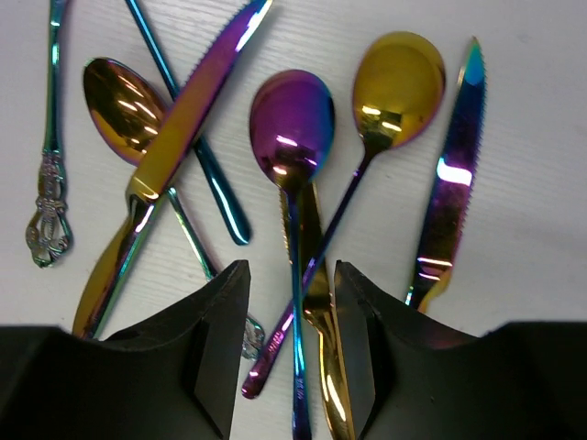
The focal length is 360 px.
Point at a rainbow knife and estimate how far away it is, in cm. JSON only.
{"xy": [450, 183], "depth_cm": 17.0}
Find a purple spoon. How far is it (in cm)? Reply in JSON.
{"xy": [292, 124], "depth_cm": 15.8}
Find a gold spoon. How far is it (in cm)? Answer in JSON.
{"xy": [397, 87], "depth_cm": 15.2}
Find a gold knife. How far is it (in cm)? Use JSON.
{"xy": [323, 367], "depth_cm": 19.6}
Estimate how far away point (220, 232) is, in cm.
18.7
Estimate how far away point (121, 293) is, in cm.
20.0
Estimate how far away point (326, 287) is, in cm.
18.5
